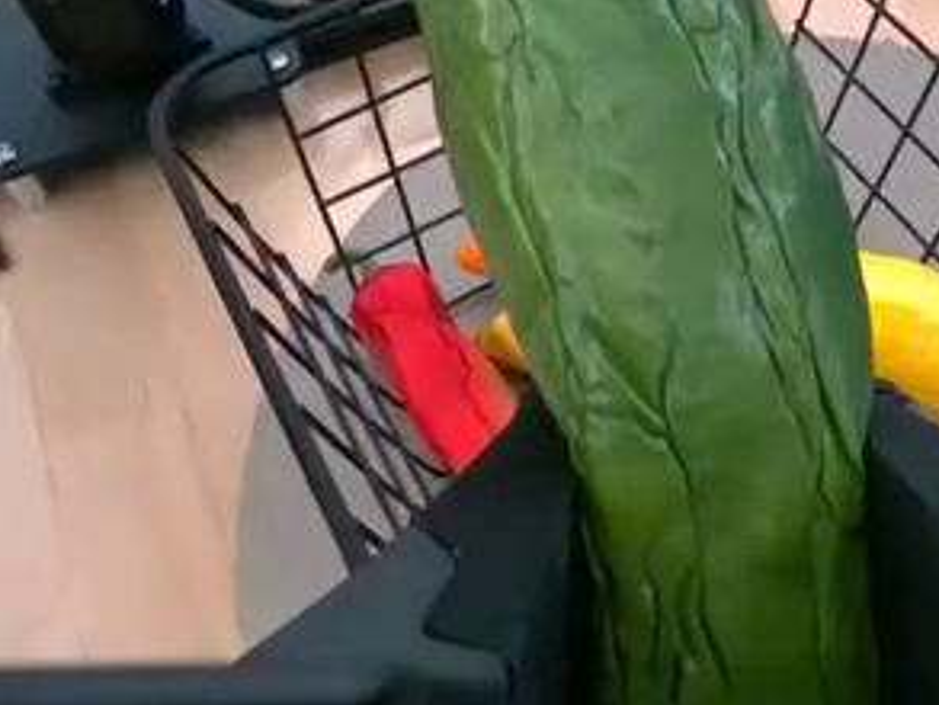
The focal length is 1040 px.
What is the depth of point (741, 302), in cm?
8.4
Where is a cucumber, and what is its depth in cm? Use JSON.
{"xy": [623, 100], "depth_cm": 8.8}
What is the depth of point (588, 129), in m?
0.088
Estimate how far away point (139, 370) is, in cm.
36.0
